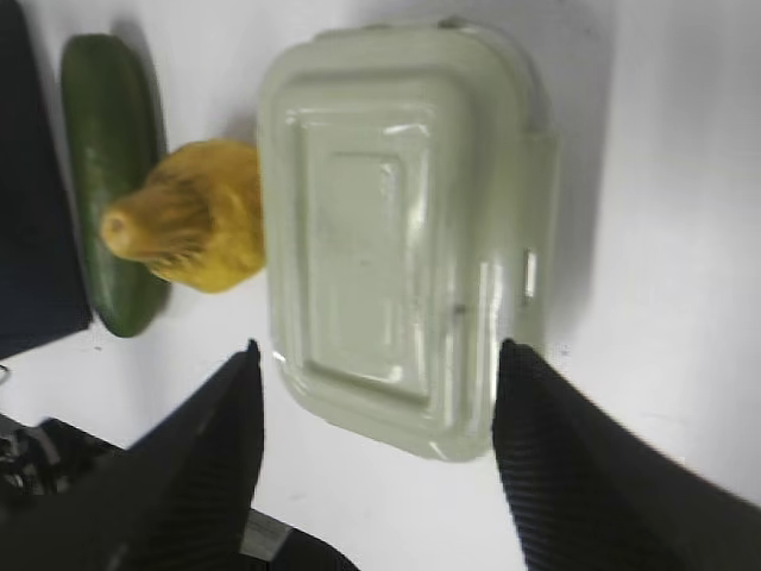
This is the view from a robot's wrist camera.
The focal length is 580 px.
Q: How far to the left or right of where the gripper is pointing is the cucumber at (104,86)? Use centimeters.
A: left by 13.7
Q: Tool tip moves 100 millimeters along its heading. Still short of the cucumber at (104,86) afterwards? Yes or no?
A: yes
